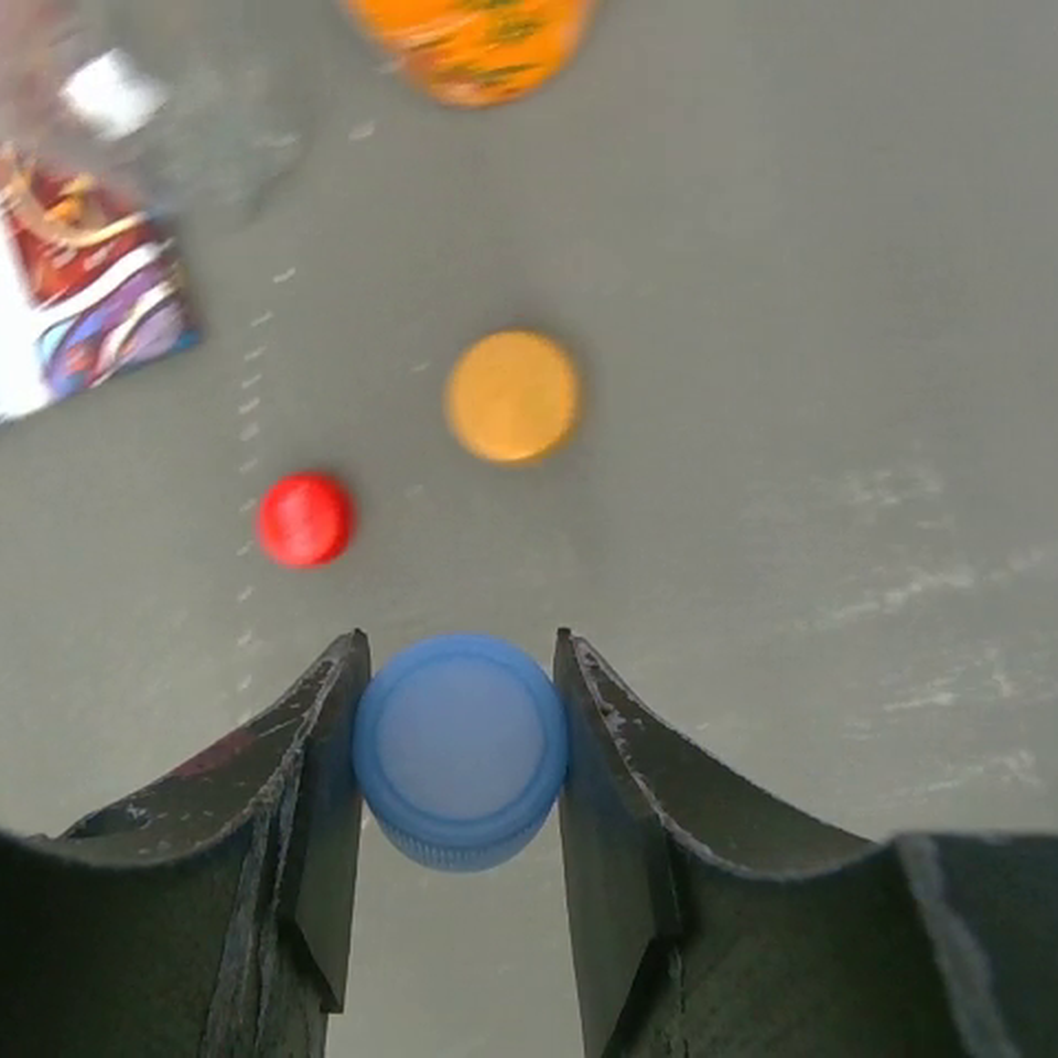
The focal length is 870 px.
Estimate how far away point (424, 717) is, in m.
0.124
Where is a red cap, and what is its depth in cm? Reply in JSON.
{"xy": [305, 512], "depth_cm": 27.2}
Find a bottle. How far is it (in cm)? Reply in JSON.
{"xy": [477, 54], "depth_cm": 23.0}
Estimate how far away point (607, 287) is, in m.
0.258
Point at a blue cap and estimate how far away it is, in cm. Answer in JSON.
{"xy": [461, 726], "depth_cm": 12.3}
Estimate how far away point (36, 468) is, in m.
0.309
